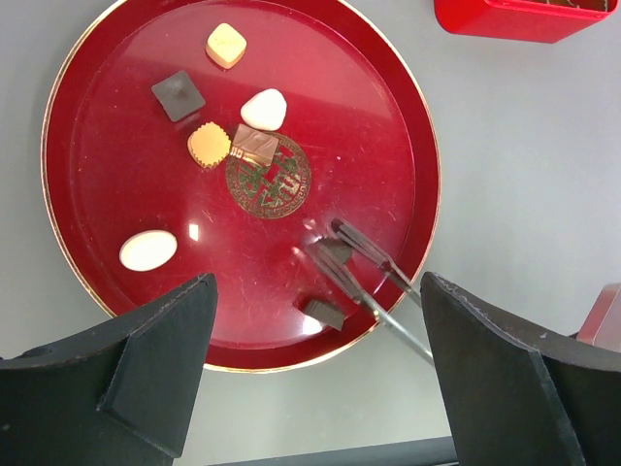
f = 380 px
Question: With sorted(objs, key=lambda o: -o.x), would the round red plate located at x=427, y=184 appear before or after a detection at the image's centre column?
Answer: Before.

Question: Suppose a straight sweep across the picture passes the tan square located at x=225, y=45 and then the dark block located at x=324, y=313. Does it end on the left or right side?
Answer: Right.

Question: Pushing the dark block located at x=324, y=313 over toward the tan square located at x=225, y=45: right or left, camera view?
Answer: Left.

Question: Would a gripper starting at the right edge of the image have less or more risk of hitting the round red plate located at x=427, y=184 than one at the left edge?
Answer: More.

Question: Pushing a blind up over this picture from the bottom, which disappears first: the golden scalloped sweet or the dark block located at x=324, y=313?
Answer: The dark block.

